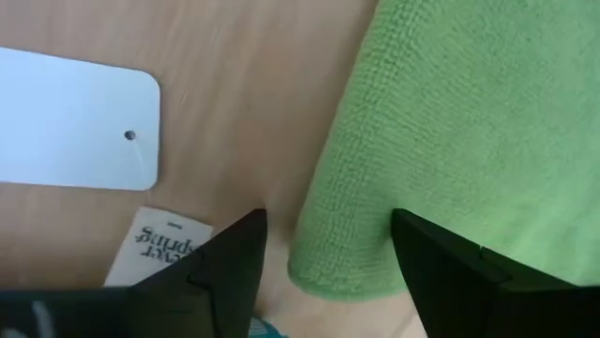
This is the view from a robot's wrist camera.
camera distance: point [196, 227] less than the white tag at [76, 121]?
no
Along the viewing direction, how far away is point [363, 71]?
Its depth is about 0.092 m.
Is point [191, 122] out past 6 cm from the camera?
yes
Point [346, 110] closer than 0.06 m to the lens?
no
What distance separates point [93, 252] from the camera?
The depth is 0.093 m.
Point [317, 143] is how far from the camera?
It's 0.100 m away.
